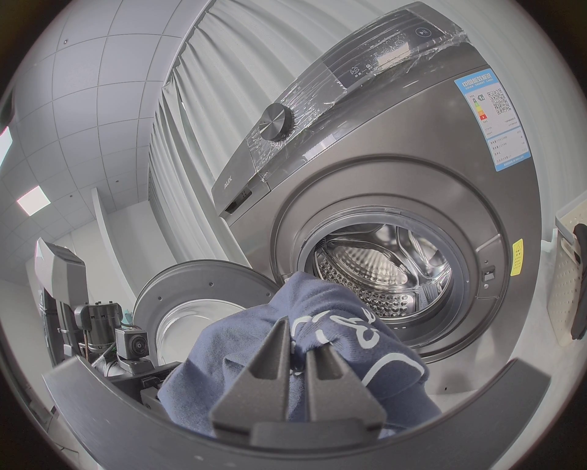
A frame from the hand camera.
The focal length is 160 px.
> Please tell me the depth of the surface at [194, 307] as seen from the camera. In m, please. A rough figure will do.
About 0.30 m
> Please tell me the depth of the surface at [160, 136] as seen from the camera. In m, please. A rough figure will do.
About 1.46 m
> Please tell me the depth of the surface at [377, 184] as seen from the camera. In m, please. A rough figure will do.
About 0.19 m
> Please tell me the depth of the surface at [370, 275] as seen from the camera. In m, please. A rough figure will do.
About 0.57 m
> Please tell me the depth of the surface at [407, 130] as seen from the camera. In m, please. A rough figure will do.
About 0.14 m
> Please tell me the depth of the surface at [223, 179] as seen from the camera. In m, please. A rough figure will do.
About 0.36 m
